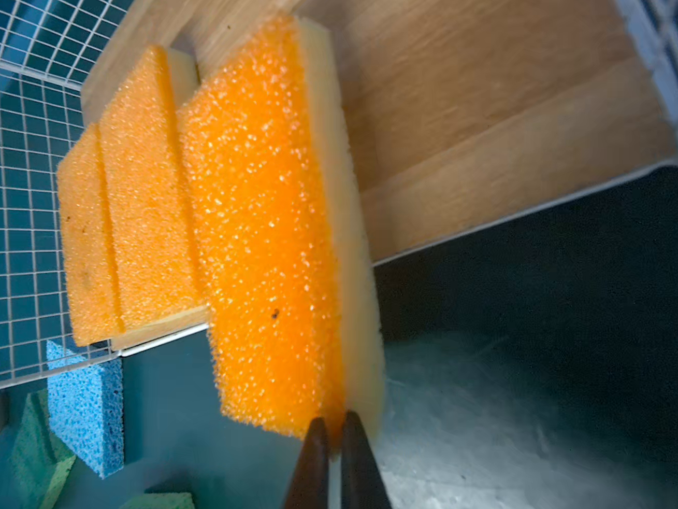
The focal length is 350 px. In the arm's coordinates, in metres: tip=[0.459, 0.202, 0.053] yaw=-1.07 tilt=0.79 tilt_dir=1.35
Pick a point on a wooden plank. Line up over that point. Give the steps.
Wooden plank: at (503, 107)
Going straight down, the gripper lands at: (388, 398)
Error right in the picture ≈ 0.039 m
Error up in the picture ≈ 0.085 m
Picture right, in the arm's axes = (cos(yaw), sin(yaw)) = (cos(-1.07), sin(-1.07)) = (0.480, -0.877)
Picture up, in the arm's axes = (-sin(yaw), cos(yaw)) = (0.877, 0.480)
Move = error right · picture right + error up · picture up = 0.039 · (0.480, -0.877) + 0.085 · (0.877, 0.480) = (0.093, 0.007) m
Target = tip + move = (0.459, 0.202) + (0.093, 0.007) = (0.552, 0.209) m
Distance to move = √(0.093² + 0.007²) = 0.093 m
Lined up to begin with (within 0.02 m)? 0.093 ≥ 0.02, so no
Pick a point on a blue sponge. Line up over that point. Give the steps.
Blue sponge: at (85, 392)
Going straight down, the gripper lands at: (388, 398)
Error right in the picture ≈ -0.245 m
Error up in the picture ≈ -0.052 m
Picture right, in the arm's axes = (cos(yaw), sin(yaw)) = (cos(-1.07), sin(-1.07)) = (0.480, -0.877)
Picture up, in the arm's axes = (-sin(yaw), cos(yaw)) = (0.877, 0.480)
Move = error right · picture right + error up · picture up = -0.245 · (0.480, -0.877) + (-0.052) · (0.877, 0.480) = (-0.163, 0.190) m
Target = tip + move = (0.459, 0.202) + (-0.163, 0.190) = (0.296, 0.392) m
Distance to move = √((-0.163)² + 0.190²) = 0.250 m
Lined up to begin with (within 0.02 m)? 0.250 ≥ 0.02, so no
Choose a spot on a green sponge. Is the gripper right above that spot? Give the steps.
Green sponge: at (43, 459)
Going straight down, the gripper lands at: (388, 398)
Error right in the picture ≈ -0.329 m
Error up in the picture ≈ -0.126 m
Picture right, in the arm's axes = (cos(yaw), sin(yaw)) = (cos(-1.07), sin(-1.07)) = (0.480, -0.877)
Picture up, in the arm's axes = (-sin(yaw), cos(yaw)) = (0.877, 0.480)
Move = error right · picture right + error up · picture up = -0.329 · (0.480, -0.877) + (-0.126) · (0.877, 0.480) = (-0.268, 0.228) m
Target = tip + move = (0.459, 0.202) + (-0.268, 0.228) = (0.191, 0.430) m
Distance to move = √((-0.268)² + 0.228²) = 0.352 m
Lined up (within 0.02 m)? 0.352 ≥ 0.02, so no
